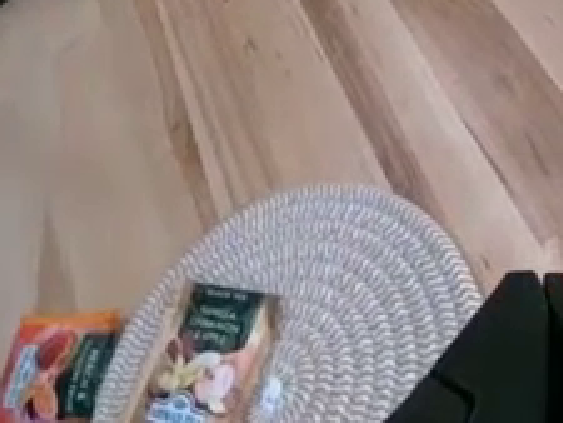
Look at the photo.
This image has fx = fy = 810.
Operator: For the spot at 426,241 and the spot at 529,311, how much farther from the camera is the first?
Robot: 9.9 in
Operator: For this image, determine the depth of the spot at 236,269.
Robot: 15.6 in
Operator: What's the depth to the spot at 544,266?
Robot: 12.0 in
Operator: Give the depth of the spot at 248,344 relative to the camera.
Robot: 14.3 in
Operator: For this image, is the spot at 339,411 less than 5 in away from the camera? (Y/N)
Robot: N
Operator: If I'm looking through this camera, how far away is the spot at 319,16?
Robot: 17.9 in
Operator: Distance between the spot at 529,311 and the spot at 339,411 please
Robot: 9.8 in
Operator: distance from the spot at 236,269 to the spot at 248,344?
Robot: 1.8 in
